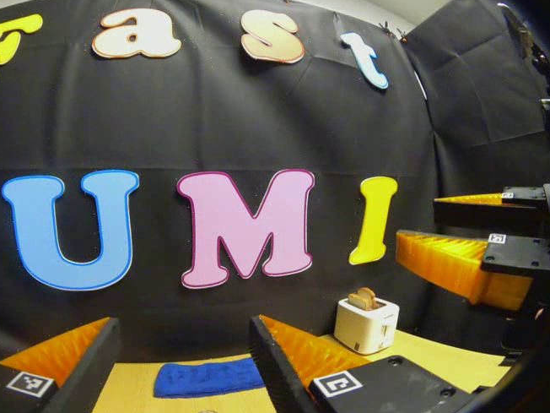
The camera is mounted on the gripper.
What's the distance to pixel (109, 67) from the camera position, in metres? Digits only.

0.478

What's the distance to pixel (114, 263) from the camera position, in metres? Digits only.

0.478

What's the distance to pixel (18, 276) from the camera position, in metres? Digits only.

0.382

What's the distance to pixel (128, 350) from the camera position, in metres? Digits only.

0.523

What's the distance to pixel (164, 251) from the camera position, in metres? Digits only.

0.535

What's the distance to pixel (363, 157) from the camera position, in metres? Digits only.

0.769

